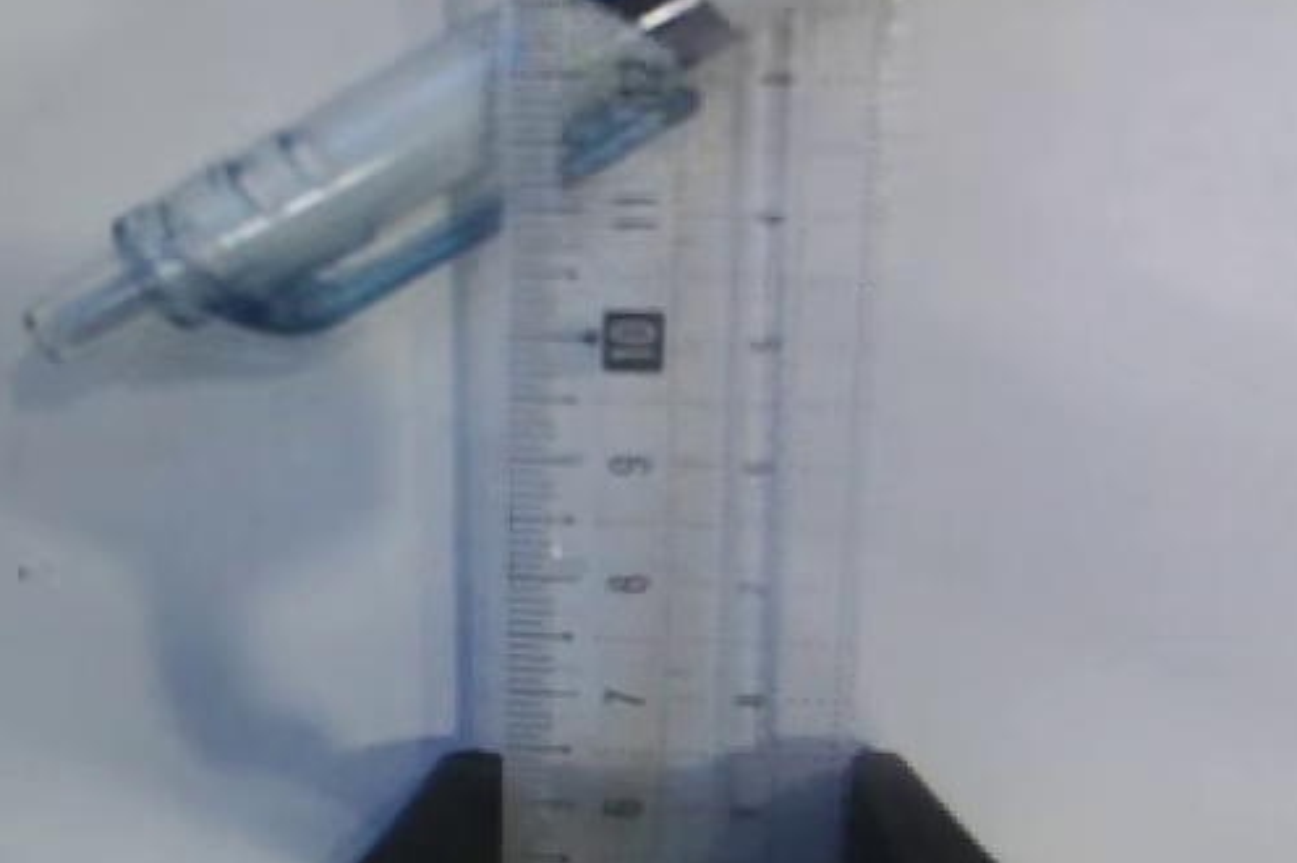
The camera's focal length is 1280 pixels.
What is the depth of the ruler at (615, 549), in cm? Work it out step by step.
Real span ~ 3.5 cm
Opposite edges: (468, 546), (855, 555)
Apparent span = sqrt((855 - 468)**2 + (555 - 546)**2) = 387 px
Depth = focal length * real span / apparent span = 1280 * 3.5 / 387 = 11.6 cm
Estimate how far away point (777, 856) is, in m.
0.116
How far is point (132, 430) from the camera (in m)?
0.118
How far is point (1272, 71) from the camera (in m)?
0.109
